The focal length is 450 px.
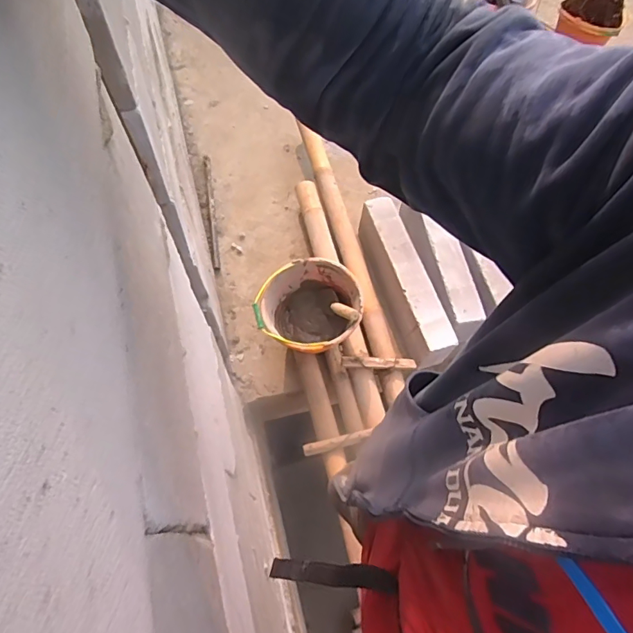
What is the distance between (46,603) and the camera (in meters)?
0.124

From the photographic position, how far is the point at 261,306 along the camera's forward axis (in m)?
1.328

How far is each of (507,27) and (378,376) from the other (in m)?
1.301

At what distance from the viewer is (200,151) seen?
6.490 ft

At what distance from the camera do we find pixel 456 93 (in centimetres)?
26.6

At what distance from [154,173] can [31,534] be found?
664 mm

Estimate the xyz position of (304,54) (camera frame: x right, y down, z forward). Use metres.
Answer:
(-0.007, -0.156, 0.264)

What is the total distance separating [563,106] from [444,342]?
1225 millimetres

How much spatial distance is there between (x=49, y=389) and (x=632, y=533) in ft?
0.761

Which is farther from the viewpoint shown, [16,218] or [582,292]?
[582,292]

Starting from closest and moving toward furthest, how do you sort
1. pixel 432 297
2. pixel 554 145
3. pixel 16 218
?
pixel 16 218 → pixel 554 145 → pixel 432 297

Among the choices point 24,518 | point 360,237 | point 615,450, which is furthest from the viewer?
point 360,237

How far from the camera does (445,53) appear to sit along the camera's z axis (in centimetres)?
27.0

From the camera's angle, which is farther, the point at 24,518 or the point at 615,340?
the point at 615,340

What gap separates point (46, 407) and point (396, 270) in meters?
1.442

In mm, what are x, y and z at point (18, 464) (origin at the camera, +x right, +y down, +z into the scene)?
(-82, 41, 125)

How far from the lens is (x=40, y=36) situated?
23.1 centimetres

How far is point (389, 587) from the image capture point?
17.85 inches

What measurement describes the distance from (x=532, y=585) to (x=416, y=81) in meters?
0.303

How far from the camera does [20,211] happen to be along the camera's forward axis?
157 millimetres

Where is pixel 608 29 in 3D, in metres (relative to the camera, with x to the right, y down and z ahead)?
(1.369, -1.348, 2.087)

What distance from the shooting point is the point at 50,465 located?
14.1cm

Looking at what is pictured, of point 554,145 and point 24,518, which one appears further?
point 554,145
